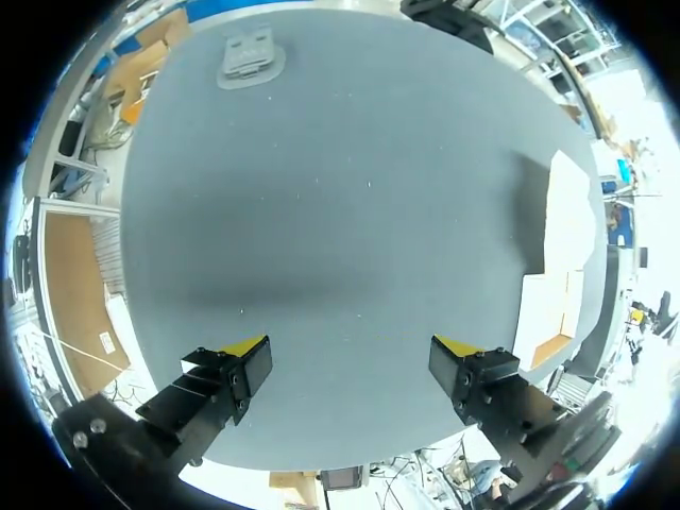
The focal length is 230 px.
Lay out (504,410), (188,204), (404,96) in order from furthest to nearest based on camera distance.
(404,96) → (188,204) → (504,410)

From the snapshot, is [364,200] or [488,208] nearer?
[364,200]

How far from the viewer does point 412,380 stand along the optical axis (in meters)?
0.23

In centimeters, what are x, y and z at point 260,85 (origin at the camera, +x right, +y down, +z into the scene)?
(-9.8, -19.6, 17.4)

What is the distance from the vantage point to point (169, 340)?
0.578 feet

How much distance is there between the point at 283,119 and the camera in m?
0.18

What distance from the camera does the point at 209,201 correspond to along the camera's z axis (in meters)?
0.18

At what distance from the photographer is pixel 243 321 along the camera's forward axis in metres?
0.19

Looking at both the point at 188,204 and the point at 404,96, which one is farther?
the point at 404,96

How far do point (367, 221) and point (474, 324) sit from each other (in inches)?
7.32

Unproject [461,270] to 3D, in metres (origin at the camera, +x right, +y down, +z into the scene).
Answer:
(0.127, 0.008, 0.232)

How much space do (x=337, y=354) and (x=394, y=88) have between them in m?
0.31

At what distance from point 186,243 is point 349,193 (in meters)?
0.17

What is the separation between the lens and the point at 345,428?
0.729 feet

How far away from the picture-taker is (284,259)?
7.72 inches

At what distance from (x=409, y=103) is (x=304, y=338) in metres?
0.28

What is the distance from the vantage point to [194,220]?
0.18 metres

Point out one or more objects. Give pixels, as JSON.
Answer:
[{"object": "box", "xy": [554, 267]}, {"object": "grey metal phone stand", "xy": [251, 56]}]
